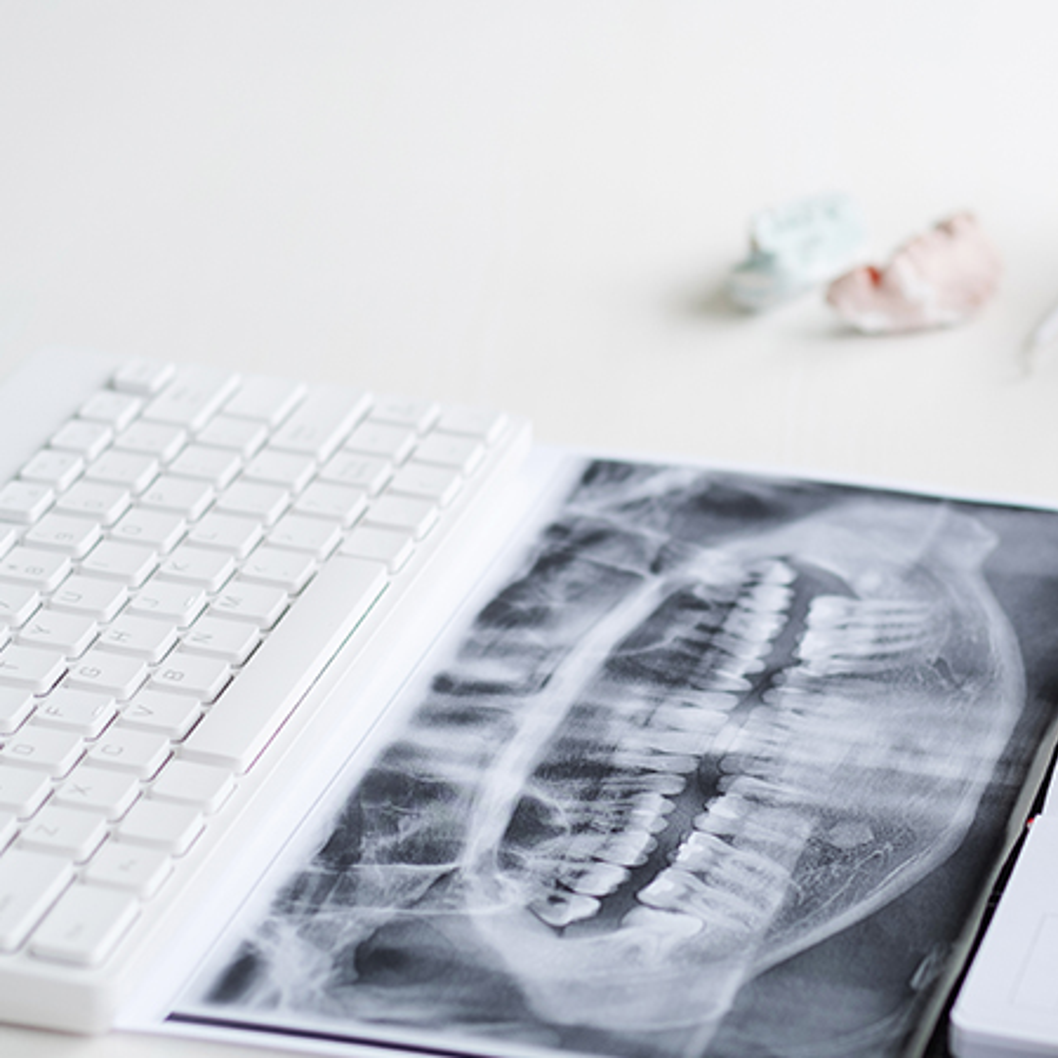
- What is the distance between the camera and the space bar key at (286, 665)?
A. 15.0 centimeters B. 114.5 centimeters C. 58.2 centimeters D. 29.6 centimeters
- C. 58.2 centimeters
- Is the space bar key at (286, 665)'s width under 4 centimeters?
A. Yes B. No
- A. Yes
